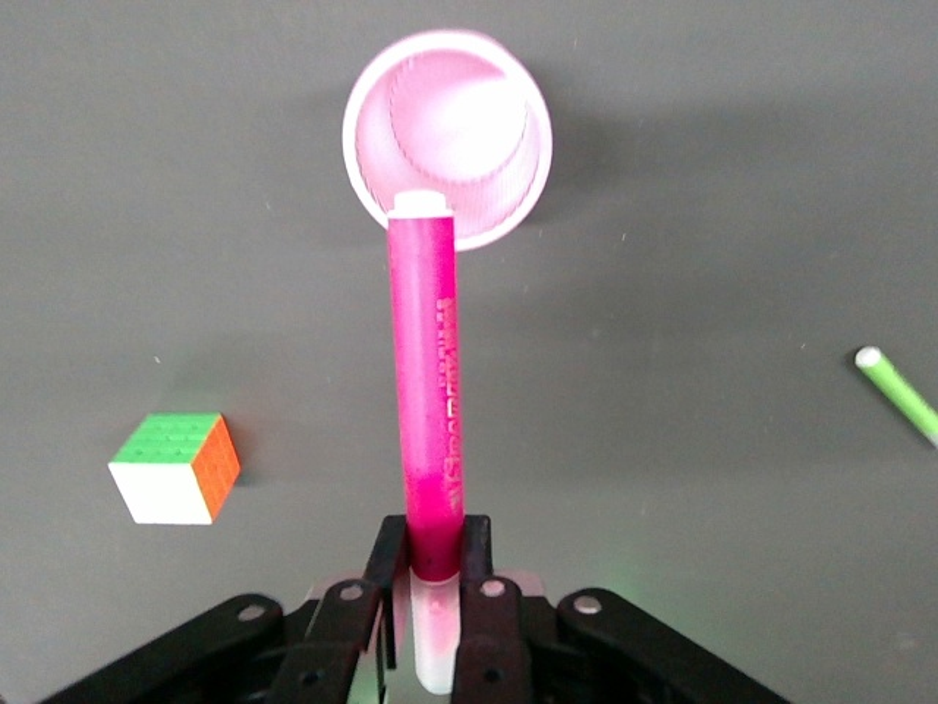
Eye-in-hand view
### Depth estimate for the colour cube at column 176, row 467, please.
about 40.0cm

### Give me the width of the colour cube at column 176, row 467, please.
about 9.5cm

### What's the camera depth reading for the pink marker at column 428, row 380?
about 13.4cm

